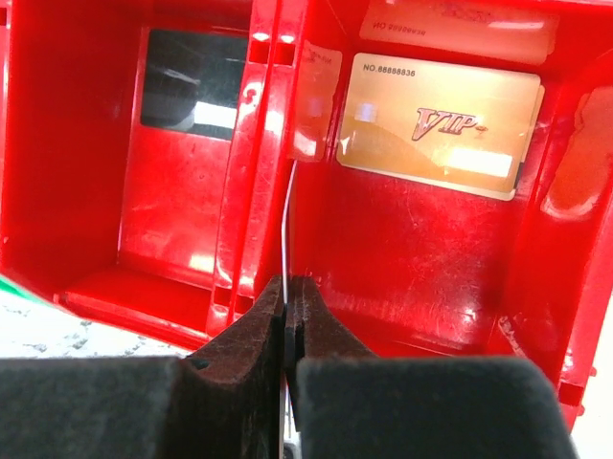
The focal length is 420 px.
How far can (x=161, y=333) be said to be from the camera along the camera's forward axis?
0.666ft

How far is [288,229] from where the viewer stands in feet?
0.573

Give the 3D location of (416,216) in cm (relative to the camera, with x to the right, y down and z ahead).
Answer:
(5.4, -0.6, 20.5)

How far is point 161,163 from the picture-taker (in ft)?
0.782

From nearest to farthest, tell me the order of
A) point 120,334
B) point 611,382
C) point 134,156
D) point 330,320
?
point 330,320, point 611,382, point 134,156, point 120,334

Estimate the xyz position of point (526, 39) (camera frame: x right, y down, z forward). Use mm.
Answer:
(82, -71, 153)

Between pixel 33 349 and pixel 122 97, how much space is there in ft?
0.624

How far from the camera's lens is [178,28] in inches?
8.82

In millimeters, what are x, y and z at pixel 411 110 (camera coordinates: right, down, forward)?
(50, -57, 198)

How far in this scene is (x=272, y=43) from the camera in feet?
0.491

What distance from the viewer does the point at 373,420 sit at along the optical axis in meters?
0.030

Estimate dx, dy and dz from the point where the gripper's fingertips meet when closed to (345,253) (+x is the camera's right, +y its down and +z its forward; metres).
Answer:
(0.025, -0.006, 0.070)

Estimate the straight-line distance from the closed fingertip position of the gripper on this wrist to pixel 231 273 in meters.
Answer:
0.032

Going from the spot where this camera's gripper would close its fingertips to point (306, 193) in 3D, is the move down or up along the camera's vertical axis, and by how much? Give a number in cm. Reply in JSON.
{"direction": "up", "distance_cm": 3.6}

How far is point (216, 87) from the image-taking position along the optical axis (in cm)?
22.2

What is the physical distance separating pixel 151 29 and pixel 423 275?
0.198 meters

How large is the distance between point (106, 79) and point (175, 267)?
0.109 m

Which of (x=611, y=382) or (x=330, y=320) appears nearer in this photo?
(x=330, y=320)

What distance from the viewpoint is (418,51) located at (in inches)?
7.38

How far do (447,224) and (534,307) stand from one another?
55mm

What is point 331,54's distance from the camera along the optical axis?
0.178 metres

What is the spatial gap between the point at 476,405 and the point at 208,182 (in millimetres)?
215

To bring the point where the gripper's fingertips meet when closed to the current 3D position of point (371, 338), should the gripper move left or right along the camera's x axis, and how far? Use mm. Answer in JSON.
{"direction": "right", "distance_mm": 39}

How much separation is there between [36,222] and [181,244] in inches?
2.84

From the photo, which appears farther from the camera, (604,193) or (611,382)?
(611,382)

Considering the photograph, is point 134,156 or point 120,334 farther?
point 120,334

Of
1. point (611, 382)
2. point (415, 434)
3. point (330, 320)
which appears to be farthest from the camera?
point (611, 382)
